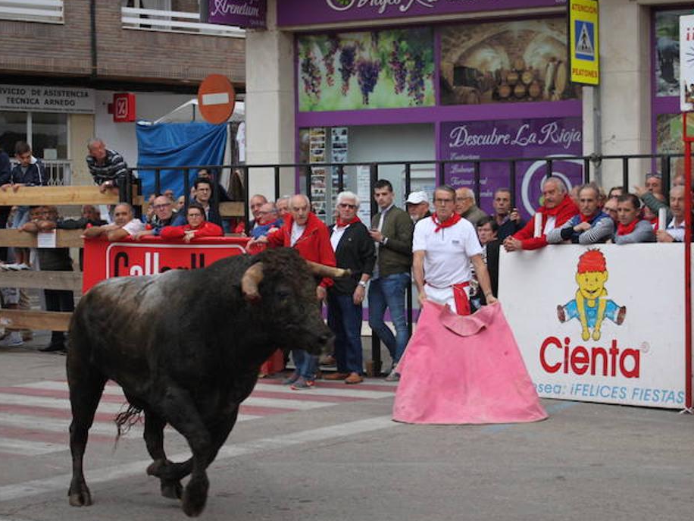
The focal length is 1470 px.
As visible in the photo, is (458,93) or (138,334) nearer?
(138,334)

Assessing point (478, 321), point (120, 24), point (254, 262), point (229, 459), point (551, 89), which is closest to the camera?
point (254, 262)

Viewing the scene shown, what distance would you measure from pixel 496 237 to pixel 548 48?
5.08 m

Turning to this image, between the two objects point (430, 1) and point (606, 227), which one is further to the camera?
point (430, 1)

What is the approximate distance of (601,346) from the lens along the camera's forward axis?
12.9 metres

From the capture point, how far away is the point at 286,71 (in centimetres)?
2074

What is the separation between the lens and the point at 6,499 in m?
9.03

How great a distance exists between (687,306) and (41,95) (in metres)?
26.1

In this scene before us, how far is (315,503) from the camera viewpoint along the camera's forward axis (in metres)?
8.70

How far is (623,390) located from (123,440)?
4364 millimetres

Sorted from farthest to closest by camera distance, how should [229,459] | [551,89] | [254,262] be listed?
[551,89] > [229,459] > [254,262]

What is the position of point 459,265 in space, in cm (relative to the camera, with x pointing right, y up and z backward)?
(101, -4, -1313)

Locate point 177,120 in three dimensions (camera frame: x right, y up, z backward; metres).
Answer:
(-3.34, 2.77, -29.04)

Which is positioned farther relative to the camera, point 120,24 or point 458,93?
point 120,24

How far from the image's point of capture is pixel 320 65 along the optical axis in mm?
20666

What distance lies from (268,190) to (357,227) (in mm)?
5909

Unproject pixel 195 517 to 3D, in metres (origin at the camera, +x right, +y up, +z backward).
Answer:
(-0.84, -1.44, -8.26)

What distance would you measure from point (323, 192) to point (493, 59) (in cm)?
314

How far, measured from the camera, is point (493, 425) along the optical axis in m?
11.9

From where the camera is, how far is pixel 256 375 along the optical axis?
28.3ft

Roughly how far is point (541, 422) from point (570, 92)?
288 inches

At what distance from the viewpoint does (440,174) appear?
1553 centimetres

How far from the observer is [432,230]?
13.3 m
